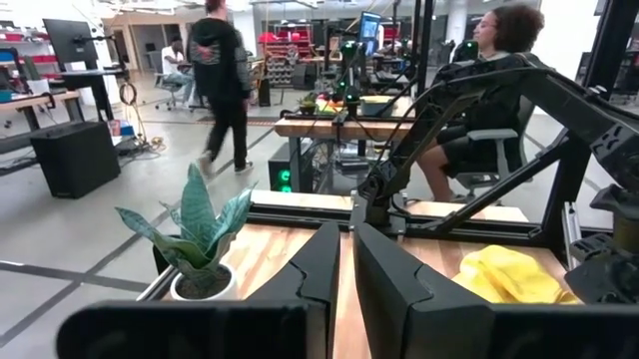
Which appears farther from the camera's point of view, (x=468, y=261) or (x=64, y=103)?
(x=64, y=103)

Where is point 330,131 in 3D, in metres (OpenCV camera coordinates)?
(0.051, -0.278, 1.765)

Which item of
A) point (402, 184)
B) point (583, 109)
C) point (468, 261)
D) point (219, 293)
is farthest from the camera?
point (402, 184)

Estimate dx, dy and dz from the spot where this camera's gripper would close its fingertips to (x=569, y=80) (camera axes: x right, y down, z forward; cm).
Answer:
(31.6, -15.3, 31.0)

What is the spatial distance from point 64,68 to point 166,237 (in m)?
3.96

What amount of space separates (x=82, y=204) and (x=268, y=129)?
2.48 meters

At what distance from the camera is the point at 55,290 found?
1773mm

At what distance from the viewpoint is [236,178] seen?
3115 mm

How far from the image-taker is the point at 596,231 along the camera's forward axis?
2.227ft

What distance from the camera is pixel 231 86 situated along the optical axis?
9.452ft

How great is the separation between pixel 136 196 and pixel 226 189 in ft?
2.58

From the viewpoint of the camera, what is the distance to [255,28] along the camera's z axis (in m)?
4.93

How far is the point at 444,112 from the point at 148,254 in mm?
2093

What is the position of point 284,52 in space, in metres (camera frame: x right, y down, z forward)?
(-0.567, -1.963, 4.876)

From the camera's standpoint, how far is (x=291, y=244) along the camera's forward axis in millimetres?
718

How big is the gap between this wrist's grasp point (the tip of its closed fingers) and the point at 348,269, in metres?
0.55

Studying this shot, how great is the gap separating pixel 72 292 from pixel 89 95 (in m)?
2.98

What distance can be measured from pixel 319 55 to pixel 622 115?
4740 millimetres

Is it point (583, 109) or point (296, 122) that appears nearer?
point (583, 109)

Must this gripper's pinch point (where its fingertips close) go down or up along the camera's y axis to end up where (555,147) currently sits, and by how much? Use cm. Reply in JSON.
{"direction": "up", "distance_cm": 8.4}

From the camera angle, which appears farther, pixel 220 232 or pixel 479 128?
pixel 479 128

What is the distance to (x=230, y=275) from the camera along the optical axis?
525 millimetres

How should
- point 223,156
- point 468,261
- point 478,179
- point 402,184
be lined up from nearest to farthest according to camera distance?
point 468,261 → point 402,184 → point 478,179 → point 223,156

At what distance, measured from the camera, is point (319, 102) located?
210.8 cm

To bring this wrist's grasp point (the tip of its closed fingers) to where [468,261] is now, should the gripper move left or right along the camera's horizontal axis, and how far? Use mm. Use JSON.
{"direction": "right", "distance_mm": 256}

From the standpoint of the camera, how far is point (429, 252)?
0.68 m

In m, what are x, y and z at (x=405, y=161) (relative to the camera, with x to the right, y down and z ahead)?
(0.166, -0.042, 0.638)
